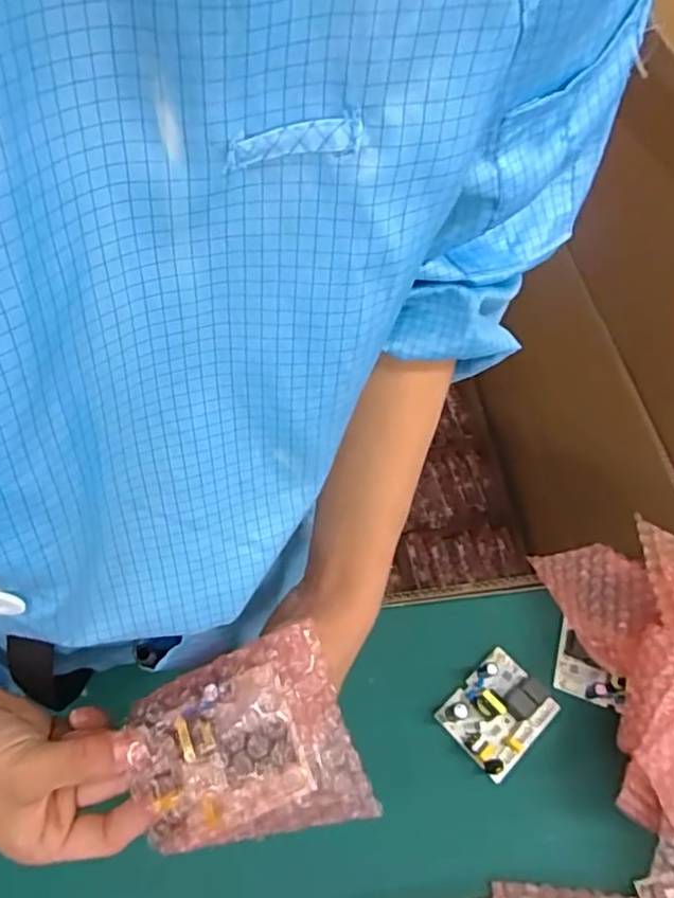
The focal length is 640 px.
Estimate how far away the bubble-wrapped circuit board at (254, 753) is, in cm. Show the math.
Endpoints: (134, 793), (342, 715)
Physical size ≈ 10.7 cm
Size in pixels = √((342 - 134)² + (793 - 715)²) = 222 px
Depth = focal length · physical size / size in pixels = 640 · 10.7 / 222 = 30.8 cm
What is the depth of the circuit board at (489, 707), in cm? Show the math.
Endpoints: (542, 684), (472, 760)
Physical size ≈ 7.9 cm
Size in pixels = √((542 - 472)² + (760 - 684)²) = 103 px
Depth = focal length · physical size / size in pixels = 640 · 7.9 / 103 = 49.1 cm
